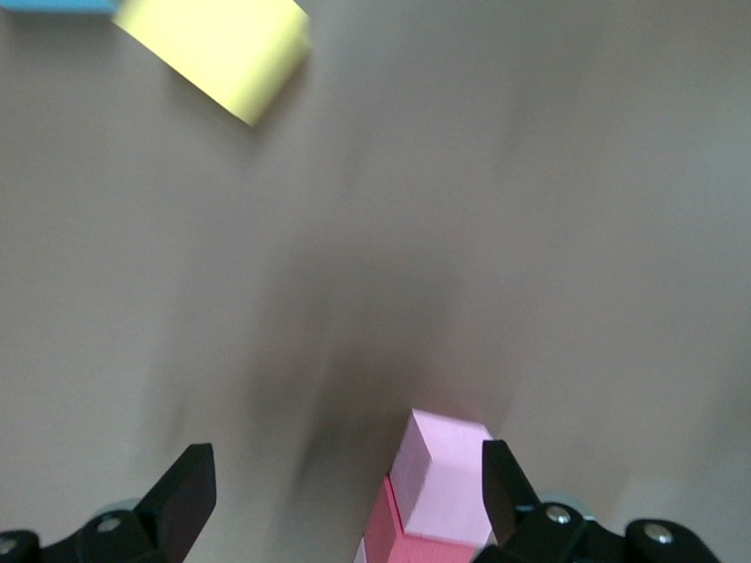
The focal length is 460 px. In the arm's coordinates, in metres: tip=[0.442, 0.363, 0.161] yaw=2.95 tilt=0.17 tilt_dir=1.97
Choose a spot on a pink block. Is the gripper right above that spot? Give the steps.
Pink block: at (437, 472)
Where the gripper would land: (338, 308)
Gap right in the image ≈ 0.060 m
Gap up in the image ≈ -0.096 m
Image right, in the arm's axes = (cos(yaw), sin(yaw)) = (cos(2.95), sin(2.95)) = (-0.982, 0.190)
Image up, in the arm's axes = (-sin(yaw), cos(yaw)) = (-0.190, -0.982)
Move = gap right * image right + gap up * image up = 0.060 * (-0.982, 0.190) + (-0.096) * (-0.190, -0.982) = (-0.041, 0.106) m
New position = tip + move = (0.442, 0.363) + (-0.041, 0.106) = (0.401, 0.469) m
Distance to move = sqrt((-0.041)^2 + 0.106^2) = 0.114 m
Lined up (within 0.02 m)? 0.114 >= 0.02, so no
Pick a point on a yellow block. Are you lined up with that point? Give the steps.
Yellow block: at (238, 49)
Where the gripper would land: (338, 308)
Gap right in the image ≈ -0.045 m
Gap up in the image ≈ 0.155 m
Image right, in the arm's axes = (cos(yaw), sin(yaw)) = (cos(2.95), sin(2.95)) = (-0.982, 0.190)
Image up, in the arm's axes = (-sin(yaw), cos(yaw)) = (-0.190, -0.982)
Move = gap right * image right + gap up * image up = -0.045 * (-0.982, 0.190) + 0.155 * (-0.190, -0.982) = (0.015, -0.161) m
New position = tip + move = (0.442, 0.363) + (0.015, -0.161) = (0.457, 0.202) m
Distance to move = sqrt(0.015^2 + (-0.161)^2) = 0.162 m
Lined up (within 0.02 m)? 0.162 >= 0.02, so no
